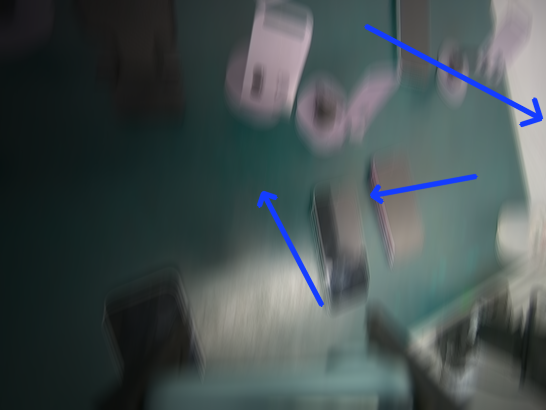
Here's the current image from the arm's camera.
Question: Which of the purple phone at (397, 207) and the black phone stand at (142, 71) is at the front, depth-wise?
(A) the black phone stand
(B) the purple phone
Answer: (A) the black phone stand

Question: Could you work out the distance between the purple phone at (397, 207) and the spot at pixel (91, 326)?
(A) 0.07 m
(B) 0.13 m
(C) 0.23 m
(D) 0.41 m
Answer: (D) 0.41 m

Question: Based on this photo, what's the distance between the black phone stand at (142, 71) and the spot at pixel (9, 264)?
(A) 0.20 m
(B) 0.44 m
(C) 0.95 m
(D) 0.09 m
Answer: (A) 0.20 m

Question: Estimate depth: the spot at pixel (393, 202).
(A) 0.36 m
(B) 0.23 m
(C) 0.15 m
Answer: (A) 0.36 m

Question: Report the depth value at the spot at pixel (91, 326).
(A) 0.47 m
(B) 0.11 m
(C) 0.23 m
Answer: (C) 0.23 m

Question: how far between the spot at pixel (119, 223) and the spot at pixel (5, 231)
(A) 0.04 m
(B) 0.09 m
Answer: (B) 0.09 m

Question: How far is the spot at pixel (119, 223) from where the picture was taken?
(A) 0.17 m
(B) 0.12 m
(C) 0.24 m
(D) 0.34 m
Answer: (C) 0.24 m

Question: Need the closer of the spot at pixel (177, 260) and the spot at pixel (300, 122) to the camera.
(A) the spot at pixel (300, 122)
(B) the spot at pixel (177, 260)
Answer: (B) the spot at pixel (177, 260)

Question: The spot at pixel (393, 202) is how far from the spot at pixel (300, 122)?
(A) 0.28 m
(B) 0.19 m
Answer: (B) 0.19 m

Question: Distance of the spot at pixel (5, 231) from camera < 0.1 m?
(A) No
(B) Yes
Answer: (A) No

